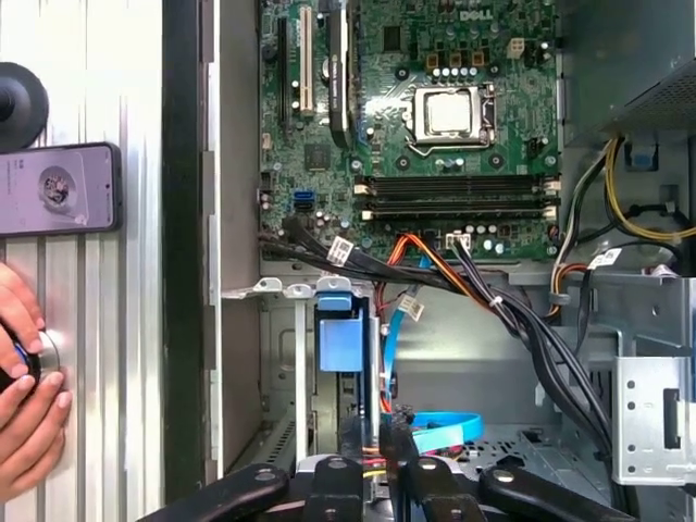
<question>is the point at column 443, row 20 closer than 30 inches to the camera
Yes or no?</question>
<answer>Yes</answer>
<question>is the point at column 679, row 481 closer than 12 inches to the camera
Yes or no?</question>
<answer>Yes</answer>
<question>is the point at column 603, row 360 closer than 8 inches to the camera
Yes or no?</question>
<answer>No</answer>
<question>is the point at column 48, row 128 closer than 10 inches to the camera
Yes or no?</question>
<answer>No</answer>
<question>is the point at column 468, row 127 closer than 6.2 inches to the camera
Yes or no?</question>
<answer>No</answer>
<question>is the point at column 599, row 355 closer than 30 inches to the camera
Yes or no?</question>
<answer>Yes</answer>
